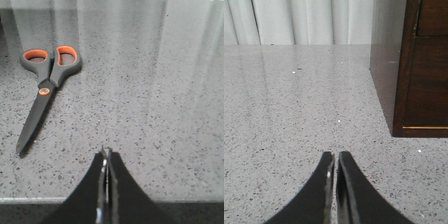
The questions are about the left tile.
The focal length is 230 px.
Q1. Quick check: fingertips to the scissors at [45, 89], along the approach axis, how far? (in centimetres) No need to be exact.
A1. about 10 centimetres

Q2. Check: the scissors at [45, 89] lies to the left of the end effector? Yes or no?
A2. yes

